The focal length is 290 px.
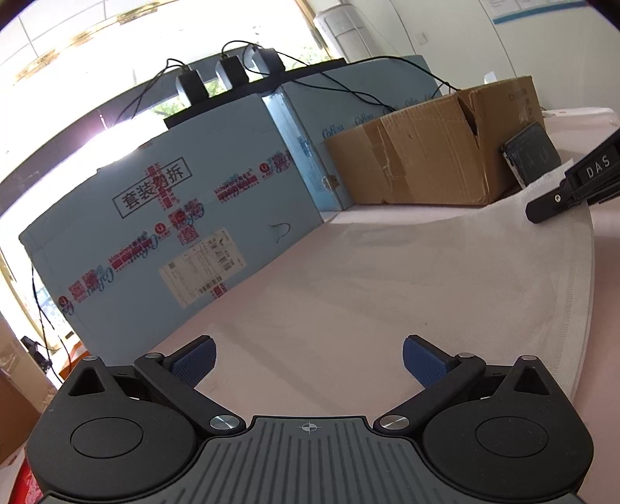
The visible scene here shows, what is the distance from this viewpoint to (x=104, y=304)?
0.356m

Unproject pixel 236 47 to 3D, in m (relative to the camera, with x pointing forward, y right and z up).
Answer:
(2.999, -1.021, 2.999)

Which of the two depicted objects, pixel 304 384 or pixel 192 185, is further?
pixel 192 185

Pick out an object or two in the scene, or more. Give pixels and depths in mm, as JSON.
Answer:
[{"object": "pale blue carton", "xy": [162, 233], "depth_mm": 399}, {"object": "white shopping bag", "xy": [446, 286], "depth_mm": 229}]

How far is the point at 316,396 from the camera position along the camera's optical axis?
190 millimetres

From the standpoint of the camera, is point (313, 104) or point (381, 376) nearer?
point (381, 376)

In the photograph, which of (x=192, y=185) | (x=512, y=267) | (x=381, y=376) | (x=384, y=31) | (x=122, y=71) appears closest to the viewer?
(x=381, y=376)

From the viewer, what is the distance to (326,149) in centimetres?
52.3

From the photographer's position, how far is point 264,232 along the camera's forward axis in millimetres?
486

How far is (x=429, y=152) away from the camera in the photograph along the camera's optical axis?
327 mm

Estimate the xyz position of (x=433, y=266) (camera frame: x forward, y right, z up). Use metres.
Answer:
(0.263, 0.118, 0.002)

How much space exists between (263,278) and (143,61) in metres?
3.457

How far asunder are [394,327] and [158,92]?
12.730ft

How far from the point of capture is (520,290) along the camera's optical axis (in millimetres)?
177

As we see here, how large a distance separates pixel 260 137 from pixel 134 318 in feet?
1.191

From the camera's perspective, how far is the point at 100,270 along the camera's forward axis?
351 mm

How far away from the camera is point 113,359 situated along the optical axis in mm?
365

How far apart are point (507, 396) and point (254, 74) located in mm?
613
